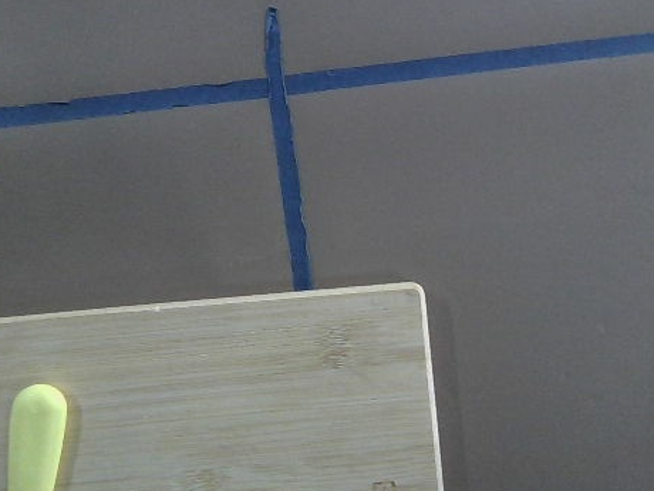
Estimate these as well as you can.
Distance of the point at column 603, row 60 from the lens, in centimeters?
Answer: 32 centimeters.
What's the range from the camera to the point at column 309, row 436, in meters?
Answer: 0.30 meters.
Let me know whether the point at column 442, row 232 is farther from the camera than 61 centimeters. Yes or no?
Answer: No.
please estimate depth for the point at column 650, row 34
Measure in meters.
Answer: 0.32 meters.
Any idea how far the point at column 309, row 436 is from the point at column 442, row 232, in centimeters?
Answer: 11 centimeters.
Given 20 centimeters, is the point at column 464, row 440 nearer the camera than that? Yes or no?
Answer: No.
